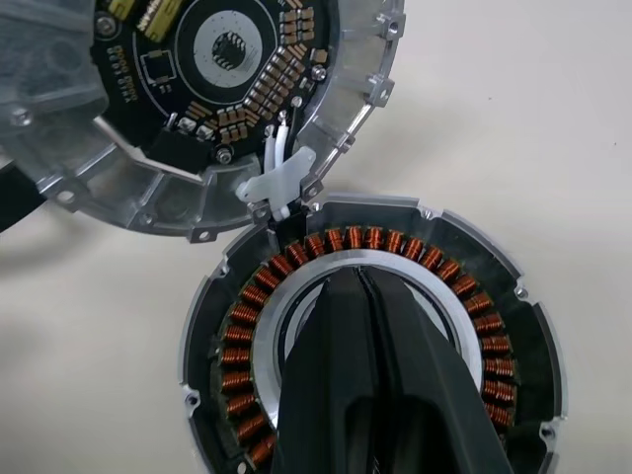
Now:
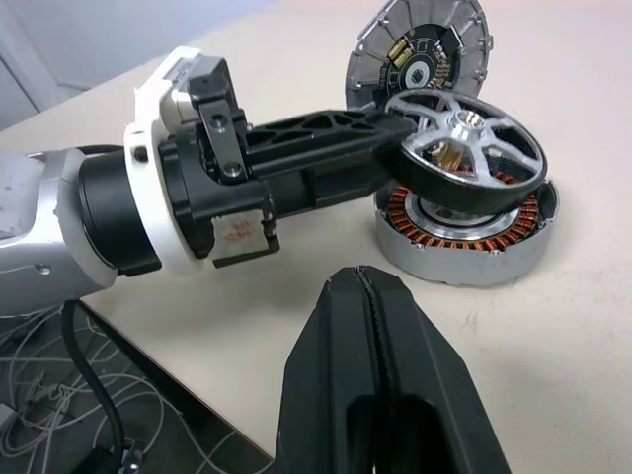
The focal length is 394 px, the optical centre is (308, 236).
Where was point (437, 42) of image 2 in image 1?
out of view
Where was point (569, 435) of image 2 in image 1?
out of view
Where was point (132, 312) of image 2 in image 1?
out of view
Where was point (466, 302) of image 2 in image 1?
out of view
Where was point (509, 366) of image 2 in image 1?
out of view
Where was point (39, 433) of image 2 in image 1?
out of view
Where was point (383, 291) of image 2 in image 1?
on the gripper
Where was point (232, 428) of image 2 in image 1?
out of view
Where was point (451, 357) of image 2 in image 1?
on the gripper
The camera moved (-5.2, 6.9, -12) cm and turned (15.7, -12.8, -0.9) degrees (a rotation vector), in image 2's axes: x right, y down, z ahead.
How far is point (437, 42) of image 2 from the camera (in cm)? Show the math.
In image 1: out of view, so can't triangulate
Depth by eye ≈ 20.0 cm
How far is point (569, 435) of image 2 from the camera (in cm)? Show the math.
In image 1: out of view, so can't triangulate
Depth by eye ≈ 14.1 cm
